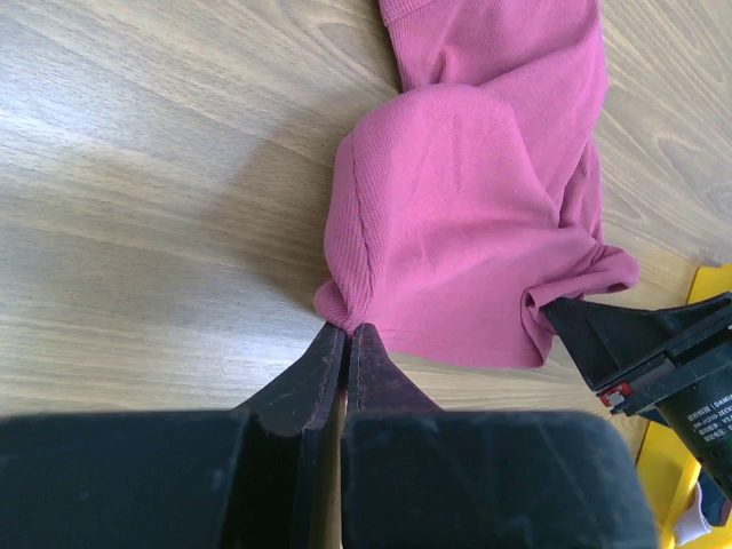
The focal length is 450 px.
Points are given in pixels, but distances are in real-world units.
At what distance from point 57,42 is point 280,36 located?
9.5 centimetres

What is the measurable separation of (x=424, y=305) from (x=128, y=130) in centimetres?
18.9

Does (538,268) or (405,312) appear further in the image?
(538,268)

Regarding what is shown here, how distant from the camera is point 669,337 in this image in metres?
0.28

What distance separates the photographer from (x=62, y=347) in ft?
0.65

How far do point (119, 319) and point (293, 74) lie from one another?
0.481 ft

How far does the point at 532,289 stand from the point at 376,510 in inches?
13.05

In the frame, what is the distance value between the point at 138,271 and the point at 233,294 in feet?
0.15

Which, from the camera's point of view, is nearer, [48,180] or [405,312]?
[48,180]

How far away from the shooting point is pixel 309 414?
0.07 m

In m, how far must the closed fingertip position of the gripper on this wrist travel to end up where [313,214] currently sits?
0.12

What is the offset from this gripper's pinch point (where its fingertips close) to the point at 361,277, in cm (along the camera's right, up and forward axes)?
(0.3, 1.8, 1.5)

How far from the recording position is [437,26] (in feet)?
0.82

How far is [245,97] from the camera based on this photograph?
21.6cm

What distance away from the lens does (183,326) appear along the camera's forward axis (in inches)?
8.79

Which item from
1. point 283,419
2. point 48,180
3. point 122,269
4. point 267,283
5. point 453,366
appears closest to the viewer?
point 283,419

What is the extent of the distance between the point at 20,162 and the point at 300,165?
12.1cm

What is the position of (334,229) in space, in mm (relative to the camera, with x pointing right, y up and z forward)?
(-14, 21, 182)

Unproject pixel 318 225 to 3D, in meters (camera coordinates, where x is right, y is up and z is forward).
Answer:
(-0.028, 0.031, 0.251)

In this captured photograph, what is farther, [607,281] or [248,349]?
[607,281]

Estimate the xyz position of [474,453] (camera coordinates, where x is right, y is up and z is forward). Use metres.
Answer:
(0.008, -0.012, 0.032)

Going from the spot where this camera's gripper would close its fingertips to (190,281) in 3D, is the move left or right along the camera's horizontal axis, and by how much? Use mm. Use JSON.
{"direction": "left", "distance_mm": 83}

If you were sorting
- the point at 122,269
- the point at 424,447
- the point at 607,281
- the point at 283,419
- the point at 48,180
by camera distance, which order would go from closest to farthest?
the point at 424,447 → the point at 283,419 → the point at 48,180 → the point at 122,269 → the point at 607,281

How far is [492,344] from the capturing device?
34.2 cm

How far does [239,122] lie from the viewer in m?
0.22

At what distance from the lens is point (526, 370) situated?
38.1 centimetres

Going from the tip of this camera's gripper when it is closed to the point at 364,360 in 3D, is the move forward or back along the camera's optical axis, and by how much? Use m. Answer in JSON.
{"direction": "back", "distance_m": 0.045}
